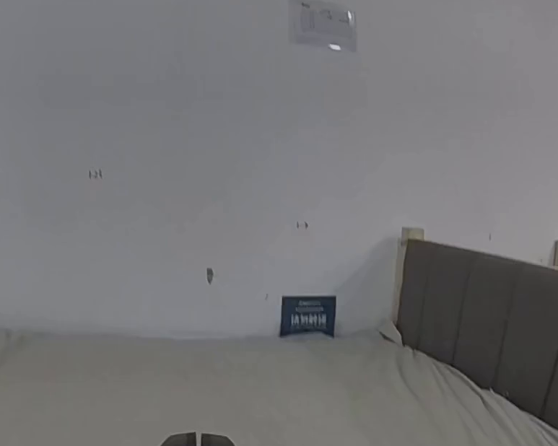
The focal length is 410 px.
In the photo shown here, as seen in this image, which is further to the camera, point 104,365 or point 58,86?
point 58,86

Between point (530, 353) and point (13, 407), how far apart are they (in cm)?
96.6

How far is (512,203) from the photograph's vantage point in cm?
143.5

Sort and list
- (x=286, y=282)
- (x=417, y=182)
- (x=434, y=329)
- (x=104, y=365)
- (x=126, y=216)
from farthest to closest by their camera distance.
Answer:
(x=417, y=182)
(x=286, y=282)
(x=126, y=216)
(x=434, y=329)
(x=104, y=365)

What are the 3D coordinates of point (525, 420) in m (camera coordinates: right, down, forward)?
(0.461, 0.334, 0.605)

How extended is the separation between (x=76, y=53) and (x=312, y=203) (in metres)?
0.834

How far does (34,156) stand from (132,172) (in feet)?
0.978

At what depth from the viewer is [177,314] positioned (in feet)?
3.758

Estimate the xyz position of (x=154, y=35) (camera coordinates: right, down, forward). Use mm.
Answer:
(-346, -562, 1093)

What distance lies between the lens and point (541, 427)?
1.878 feet

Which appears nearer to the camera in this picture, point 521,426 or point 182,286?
point 521,426

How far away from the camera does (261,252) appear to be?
3.943 feet

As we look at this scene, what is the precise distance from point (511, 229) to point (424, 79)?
64.5 centimetres

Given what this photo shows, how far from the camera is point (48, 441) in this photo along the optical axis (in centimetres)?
50.4

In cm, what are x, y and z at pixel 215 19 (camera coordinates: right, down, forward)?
(-17.0, -61.5, 113.5)

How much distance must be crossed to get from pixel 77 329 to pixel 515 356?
1.127 metres

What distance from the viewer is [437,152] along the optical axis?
133.7 cm

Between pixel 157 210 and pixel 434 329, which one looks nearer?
pixel 434 329

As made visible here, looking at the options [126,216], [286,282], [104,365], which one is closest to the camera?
[104,365]

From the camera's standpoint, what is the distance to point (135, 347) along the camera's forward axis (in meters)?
0.965

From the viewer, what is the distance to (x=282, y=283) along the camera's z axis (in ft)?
4.009

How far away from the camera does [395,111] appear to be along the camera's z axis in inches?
50.87

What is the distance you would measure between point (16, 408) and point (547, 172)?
190.0cm
